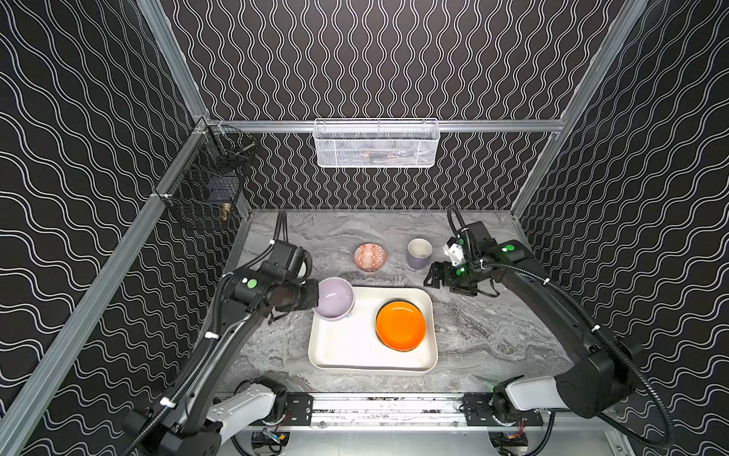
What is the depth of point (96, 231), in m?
0.566
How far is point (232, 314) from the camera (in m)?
0.446
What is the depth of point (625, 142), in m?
0.726
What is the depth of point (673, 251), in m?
0.600
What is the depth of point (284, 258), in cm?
53.6
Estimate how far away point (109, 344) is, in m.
0.593
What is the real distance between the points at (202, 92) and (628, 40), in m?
1.204
